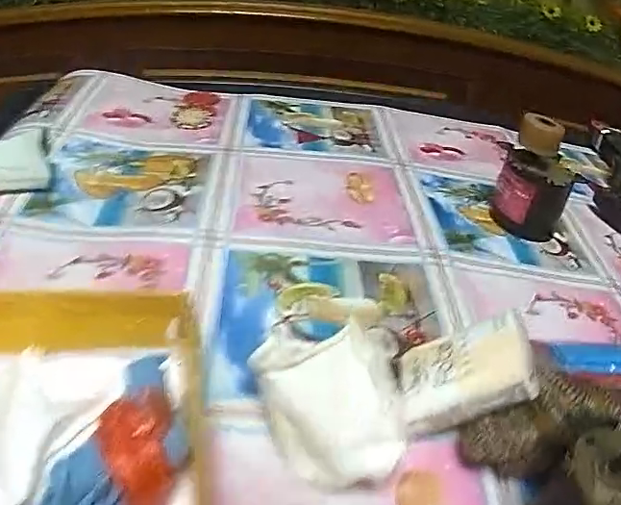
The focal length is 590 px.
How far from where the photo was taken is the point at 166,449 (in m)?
0.201

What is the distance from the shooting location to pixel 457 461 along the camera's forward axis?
250 mm

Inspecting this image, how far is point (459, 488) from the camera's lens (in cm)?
23.8

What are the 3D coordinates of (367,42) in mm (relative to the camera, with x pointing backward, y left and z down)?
(-1202, -122, -449)

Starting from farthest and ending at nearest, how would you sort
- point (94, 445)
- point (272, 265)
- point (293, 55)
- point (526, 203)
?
1. point (293, 55)
2. point (526, 203)
3. point (272, 265)
4. point (94, 445)

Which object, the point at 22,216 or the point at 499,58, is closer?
the point at 22,216

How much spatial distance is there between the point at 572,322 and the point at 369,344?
7.20 inches

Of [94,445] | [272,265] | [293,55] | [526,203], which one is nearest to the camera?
[94,445]

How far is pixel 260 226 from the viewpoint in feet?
1.294

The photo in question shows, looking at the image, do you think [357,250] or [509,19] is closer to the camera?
[357,250]

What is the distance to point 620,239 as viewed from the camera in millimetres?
471

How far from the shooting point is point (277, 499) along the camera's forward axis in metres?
0.223

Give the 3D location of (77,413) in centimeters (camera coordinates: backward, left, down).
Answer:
(-21.2, 9.1, 6.0)

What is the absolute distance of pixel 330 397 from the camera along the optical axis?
227 millimetres

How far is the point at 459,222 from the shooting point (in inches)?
17.14

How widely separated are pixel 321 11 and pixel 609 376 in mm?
1086

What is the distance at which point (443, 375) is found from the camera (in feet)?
0.820

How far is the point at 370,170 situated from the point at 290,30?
0.804 m

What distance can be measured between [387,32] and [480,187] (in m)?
0.804

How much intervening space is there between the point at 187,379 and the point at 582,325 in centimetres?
25.7

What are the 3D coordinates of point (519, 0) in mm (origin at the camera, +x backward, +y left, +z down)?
(-1242, -479, -612)

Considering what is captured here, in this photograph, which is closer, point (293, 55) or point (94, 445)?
point (94, 445)

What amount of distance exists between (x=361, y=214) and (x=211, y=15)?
89.6cm
